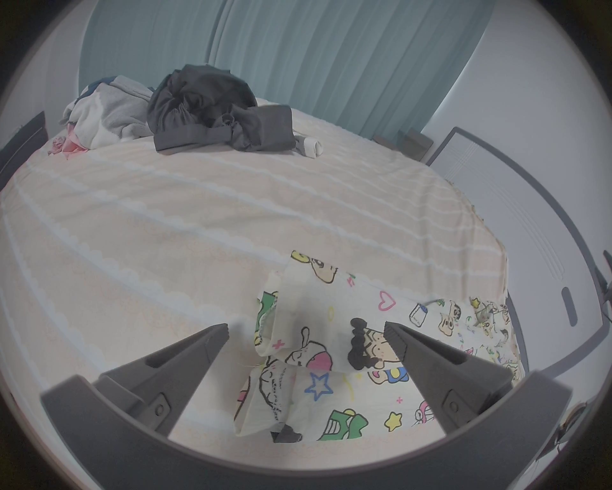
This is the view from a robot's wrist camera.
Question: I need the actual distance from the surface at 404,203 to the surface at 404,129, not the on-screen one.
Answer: 53.5 inches

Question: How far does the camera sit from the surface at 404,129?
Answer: 46.2 inches, roughly.

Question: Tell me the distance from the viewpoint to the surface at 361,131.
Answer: 47.5 inches or so.

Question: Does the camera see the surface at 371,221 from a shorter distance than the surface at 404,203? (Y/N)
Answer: Y

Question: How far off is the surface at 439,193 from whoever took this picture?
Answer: About 19.4 inches from the camera.

